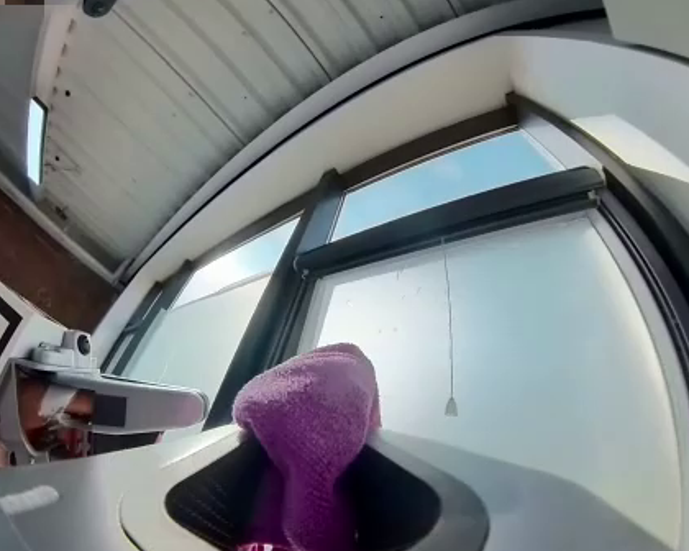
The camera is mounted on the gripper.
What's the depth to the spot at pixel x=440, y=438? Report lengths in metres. 0.361 metres
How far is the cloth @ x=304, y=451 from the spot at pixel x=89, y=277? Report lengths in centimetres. 416.1 centimetres
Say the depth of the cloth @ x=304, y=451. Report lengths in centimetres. 6.6 centimetres
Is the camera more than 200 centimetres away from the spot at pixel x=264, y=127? no
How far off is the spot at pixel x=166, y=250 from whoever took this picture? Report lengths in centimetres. 208.6 centimetres
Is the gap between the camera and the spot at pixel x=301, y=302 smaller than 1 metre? yes
